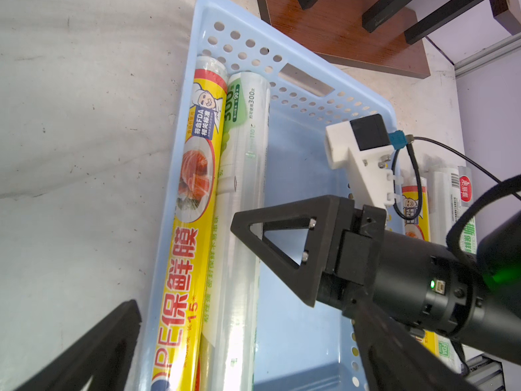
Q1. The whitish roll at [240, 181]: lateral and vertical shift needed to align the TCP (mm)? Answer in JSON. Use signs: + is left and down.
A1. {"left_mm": 9, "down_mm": -2}

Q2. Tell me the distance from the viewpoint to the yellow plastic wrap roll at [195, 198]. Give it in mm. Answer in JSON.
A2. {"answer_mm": 182}

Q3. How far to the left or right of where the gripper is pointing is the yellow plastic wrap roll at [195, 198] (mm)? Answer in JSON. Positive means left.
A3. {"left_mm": 45}

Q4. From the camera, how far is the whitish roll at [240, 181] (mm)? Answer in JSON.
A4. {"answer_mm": 201}

